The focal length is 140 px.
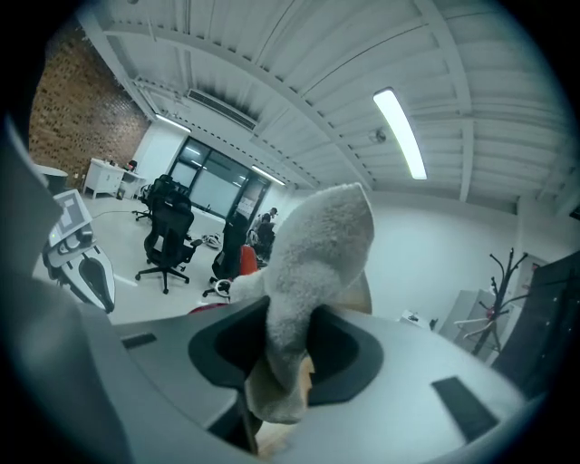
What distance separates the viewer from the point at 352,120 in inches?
56.71

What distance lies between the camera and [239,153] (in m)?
4.06

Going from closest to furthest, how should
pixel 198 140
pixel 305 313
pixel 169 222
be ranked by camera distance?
pixel 305 313 → pixel 169 222 → pixel 198 140

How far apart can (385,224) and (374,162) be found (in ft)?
3.61

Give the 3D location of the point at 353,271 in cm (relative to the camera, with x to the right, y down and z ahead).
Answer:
(3.5, 2.3, 6.8)

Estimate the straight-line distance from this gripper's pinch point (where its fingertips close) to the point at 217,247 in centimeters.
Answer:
365.6

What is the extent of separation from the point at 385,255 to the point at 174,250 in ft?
9.48

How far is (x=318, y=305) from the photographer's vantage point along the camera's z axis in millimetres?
69

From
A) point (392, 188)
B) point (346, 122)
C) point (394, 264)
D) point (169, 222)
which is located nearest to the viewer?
point (169, 222)

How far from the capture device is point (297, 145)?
262.8 centimetres

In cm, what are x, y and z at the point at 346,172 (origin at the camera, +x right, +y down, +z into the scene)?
(129.5, -128.7, 278.5)

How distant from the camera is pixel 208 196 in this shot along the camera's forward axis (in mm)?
4147

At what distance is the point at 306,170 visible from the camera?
143.88 inches

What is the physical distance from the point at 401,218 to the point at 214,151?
17.272ft

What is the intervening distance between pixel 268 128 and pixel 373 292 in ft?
11.79

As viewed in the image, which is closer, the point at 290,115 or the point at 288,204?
the point at 290,115

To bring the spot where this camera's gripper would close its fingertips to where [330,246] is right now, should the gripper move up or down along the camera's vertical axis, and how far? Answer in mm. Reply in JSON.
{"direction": "up", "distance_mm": 44}

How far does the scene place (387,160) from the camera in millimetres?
1792

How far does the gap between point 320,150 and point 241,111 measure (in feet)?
5.79

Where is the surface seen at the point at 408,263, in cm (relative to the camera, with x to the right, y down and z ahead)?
(177.4, 49.3, 161.3)

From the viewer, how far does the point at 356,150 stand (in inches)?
77.91

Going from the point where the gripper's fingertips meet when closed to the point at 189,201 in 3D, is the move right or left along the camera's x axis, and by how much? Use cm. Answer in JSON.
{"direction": "left", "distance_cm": 97.9}

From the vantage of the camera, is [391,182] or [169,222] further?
[391,182]

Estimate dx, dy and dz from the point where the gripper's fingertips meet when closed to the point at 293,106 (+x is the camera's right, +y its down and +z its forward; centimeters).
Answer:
(6.6, -169.1, 133.3)

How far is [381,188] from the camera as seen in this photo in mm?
2375

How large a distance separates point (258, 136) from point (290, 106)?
5.559 ft

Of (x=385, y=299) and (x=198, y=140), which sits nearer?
(x=385, y=299)
